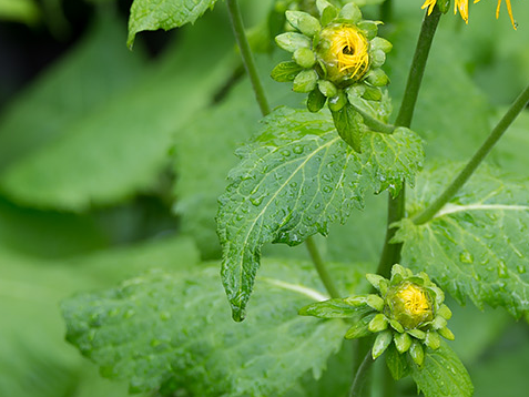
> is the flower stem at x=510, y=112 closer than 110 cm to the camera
Yes
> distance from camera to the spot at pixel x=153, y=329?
Roughly 54.9 cm
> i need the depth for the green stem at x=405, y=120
Roughly 52.8 cm
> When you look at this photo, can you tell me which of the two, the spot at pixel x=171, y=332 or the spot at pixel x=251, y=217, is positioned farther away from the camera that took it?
The spot at pixel x=171, y=332
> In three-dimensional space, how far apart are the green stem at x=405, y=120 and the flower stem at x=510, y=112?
Roughly 4.5 cm
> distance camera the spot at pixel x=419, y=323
Roughly 48.7 cm
